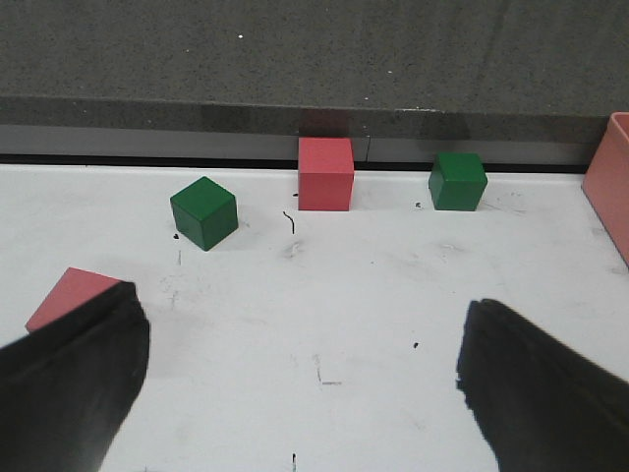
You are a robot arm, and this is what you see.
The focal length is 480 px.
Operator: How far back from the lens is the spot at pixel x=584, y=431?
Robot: 7.0 centimeters
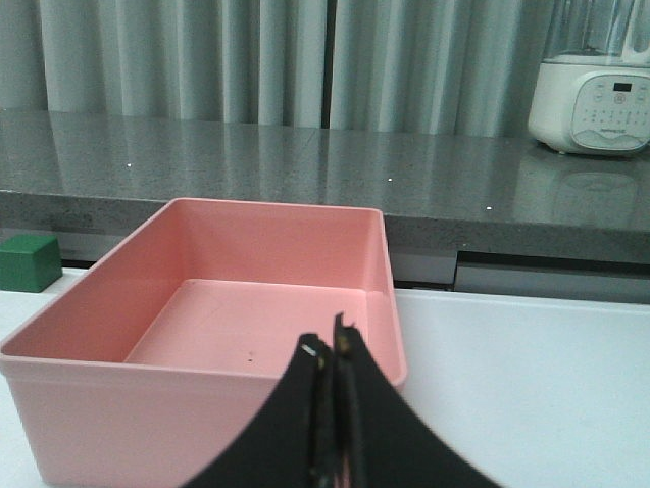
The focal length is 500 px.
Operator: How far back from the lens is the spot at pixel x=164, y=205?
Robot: 58.3 centimeters
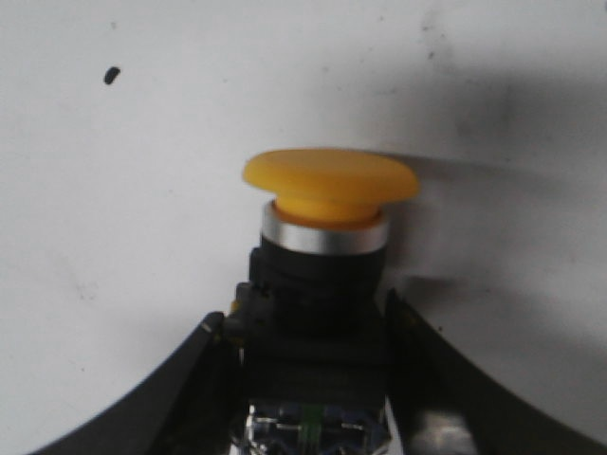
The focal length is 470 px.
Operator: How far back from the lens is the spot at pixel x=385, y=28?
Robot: 12.1 centimeters
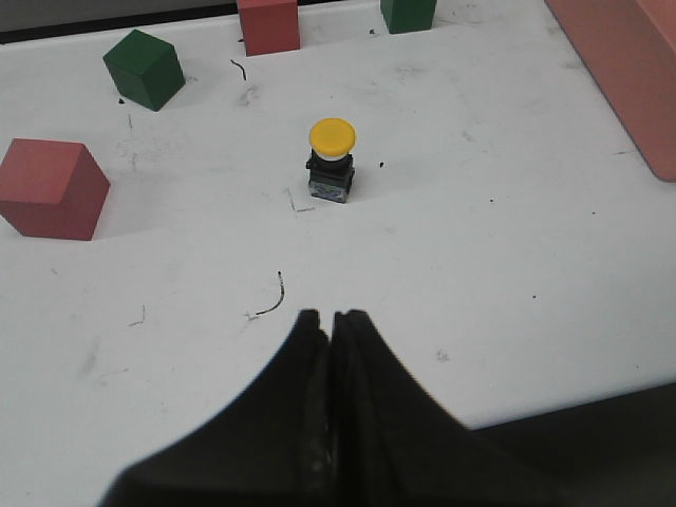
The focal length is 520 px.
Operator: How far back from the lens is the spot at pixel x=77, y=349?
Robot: 39.9 centimeters
